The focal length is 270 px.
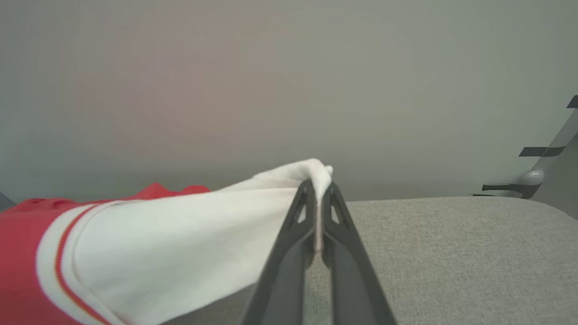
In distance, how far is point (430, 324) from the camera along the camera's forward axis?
0.192 meters

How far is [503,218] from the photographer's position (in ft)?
0.856

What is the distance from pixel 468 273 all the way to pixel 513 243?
0.066m

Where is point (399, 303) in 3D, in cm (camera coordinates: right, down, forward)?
(8.7, 11.2, 20.5)

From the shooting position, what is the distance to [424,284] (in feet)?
0.704

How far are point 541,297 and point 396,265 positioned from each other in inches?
4.65

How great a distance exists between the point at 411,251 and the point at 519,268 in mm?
95

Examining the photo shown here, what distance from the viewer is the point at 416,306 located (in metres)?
0.202

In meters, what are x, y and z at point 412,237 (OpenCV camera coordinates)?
(0.119, 0.072, 0.251)

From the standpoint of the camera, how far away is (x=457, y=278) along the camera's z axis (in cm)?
21.6

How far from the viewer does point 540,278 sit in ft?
0.689

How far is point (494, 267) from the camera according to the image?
221 mm

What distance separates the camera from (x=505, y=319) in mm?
189

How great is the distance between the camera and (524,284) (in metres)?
0.208

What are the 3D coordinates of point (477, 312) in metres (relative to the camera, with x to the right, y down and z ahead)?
(0.146, 0.117, 0.195)
